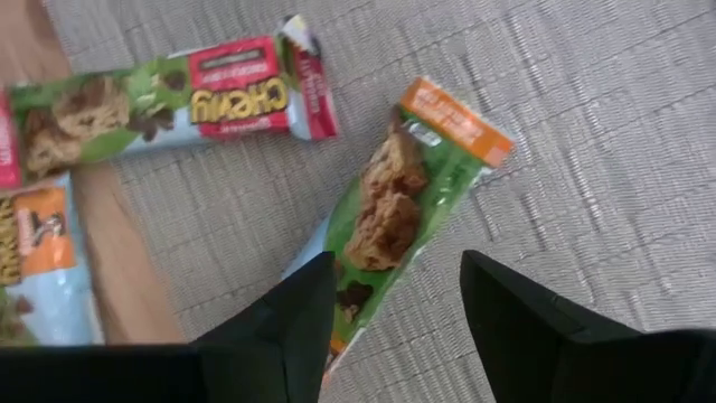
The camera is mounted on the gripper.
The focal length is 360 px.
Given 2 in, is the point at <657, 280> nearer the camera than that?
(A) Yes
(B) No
(B)
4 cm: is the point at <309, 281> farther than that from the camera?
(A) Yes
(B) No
(A)
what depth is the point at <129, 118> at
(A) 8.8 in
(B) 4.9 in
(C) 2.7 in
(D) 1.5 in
(B)
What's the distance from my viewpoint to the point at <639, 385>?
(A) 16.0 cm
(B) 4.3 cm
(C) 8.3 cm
(B)
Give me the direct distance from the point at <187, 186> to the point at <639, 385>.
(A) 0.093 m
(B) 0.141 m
(B)
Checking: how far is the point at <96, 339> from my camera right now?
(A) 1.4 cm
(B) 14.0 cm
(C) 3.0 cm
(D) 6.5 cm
(B)
